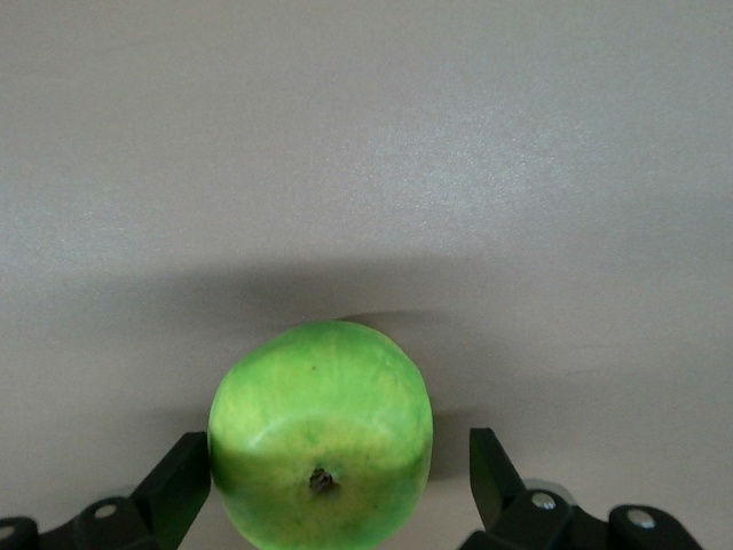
distance from camera to the green apple at [321, 453] (cm) ... 13
distance camera to pixel [302, 21] (cm) ... 18
camera range to pixel [616, 86] (cm) ... 17
measured distance the green apple at [321, 453] to pixel [302, 21] (cm) ... 16
pixel [230, 101] range from camera (cm) ... 18
distance camera to pixel [298, 343] (cm) ... 15
real distance pixel [270, 214] to pixel [403, 83] (cm) ... 8
measured depth of pixel [270, 214] (cm) ... 19
